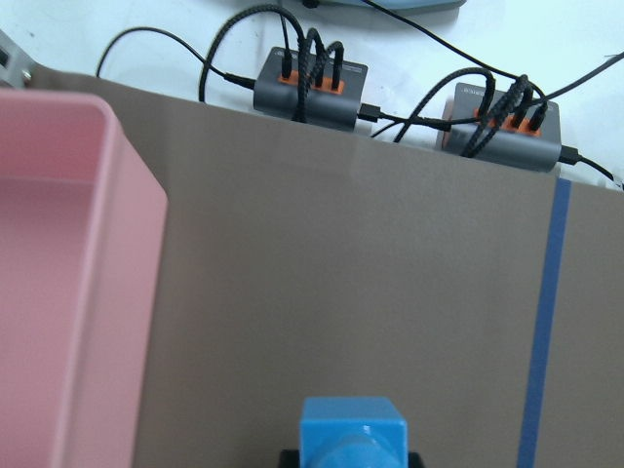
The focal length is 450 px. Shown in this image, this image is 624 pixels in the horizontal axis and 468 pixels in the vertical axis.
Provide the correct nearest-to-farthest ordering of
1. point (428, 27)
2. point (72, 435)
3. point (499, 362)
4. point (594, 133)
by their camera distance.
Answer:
1. point (72, 435)
2. point (499, 362)
3. point (594, 133)
4. point (428, 27)

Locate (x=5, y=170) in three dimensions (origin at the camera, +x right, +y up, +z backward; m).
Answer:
(-0.201, 0.041, -0.293)

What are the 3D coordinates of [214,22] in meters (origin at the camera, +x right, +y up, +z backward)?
(-0.100, 0.211, -0.454)

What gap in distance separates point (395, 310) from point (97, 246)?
17.5 cm

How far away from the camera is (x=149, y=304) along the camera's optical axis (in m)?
0.276

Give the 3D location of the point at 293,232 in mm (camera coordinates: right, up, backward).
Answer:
(-13, 0, -294)

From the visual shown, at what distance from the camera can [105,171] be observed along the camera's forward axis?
7.72 inches

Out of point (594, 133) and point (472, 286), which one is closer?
point (472, 286)

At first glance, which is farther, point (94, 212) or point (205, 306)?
point (205, 306)

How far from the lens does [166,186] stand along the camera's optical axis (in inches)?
11.86

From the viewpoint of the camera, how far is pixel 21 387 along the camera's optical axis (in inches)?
10.78

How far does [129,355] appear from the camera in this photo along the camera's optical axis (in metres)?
0.246

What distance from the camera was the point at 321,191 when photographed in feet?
0.985

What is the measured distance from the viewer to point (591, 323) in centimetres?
28.0

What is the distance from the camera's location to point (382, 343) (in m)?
0.278

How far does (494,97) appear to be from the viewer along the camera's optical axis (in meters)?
0.391

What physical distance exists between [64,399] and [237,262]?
131mm

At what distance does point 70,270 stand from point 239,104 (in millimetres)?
219

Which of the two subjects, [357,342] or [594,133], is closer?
[357,342]

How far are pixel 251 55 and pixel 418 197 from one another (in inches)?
9.76

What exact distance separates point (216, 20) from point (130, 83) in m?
0.107

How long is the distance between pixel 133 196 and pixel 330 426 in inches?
6.18

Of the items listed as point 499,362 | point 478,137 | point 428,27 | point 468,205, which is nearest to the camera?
point 499,362
